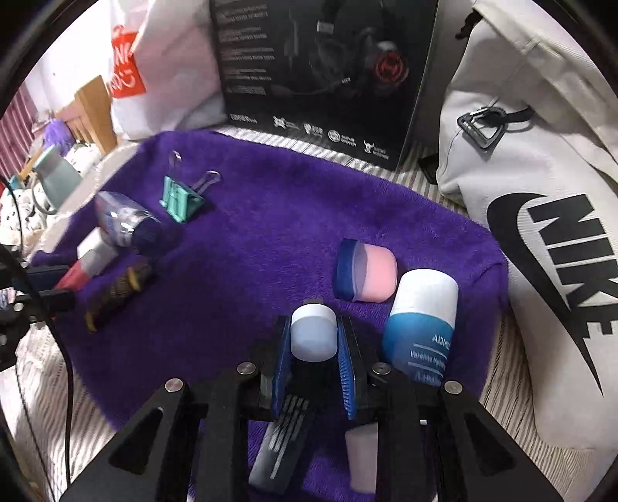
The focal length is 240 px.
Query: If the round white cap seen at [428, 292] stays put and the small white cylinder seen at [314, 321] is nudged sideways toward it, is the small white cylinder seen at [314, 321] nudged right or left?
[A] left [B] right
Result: B
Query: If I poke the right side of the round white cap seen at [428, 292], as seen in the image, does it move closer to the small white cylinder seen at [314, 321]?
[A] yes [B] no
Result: A
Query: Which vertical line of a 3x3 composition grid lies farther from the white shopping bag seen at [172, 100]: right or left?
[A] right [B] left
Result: A
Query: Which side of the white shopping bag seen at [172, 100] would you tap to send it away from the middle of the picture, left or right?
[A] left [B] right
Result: B
